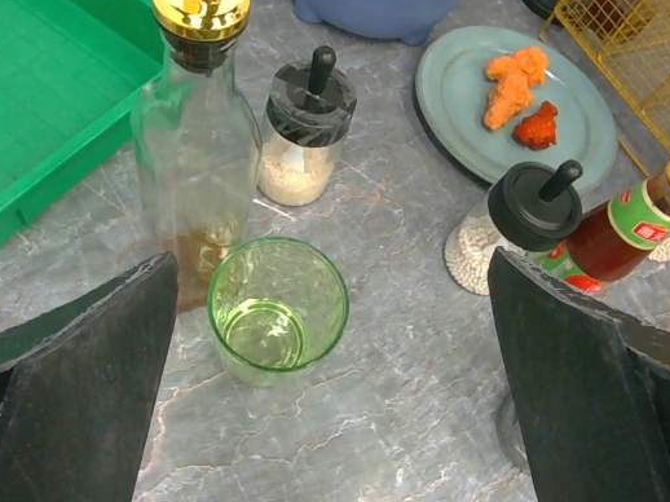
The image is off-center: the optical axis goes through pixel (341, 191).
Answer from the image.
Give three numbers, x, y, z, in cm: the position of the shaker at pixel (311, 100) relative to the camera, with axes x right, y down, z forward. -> (-2.1, -6.3, 38.4)
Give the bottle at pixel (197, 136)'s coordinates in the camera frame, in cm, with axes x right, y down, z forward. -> (-6.3, -2.4, 24.4)
